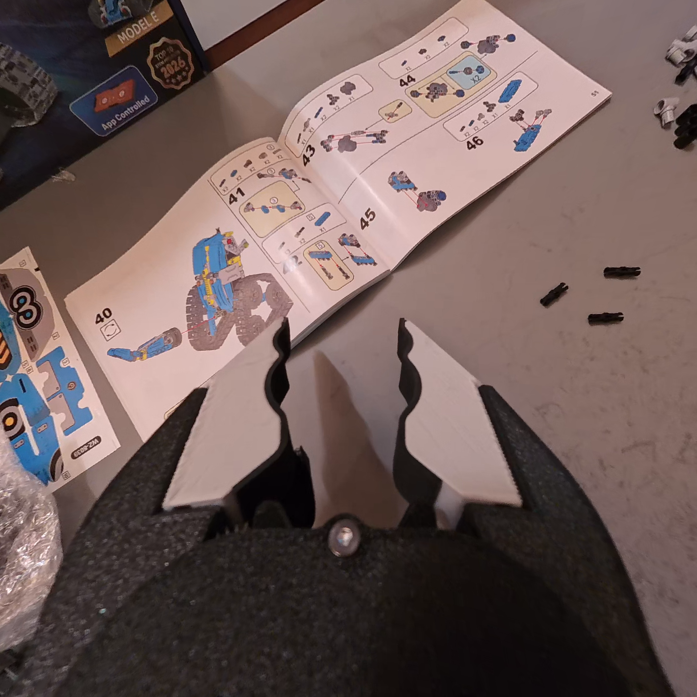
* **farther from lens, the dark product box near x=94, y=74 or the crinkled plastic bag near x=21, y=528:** dark product box
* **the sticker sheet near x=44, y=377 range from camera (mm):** 196
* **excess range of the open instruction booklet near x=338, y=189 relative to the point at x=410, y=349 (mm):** 77
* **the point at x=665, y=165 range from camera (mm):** 178
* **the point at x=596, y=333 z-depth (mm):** 166
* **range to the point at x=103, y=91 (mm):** 197
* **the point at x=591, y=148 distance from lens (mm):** 185
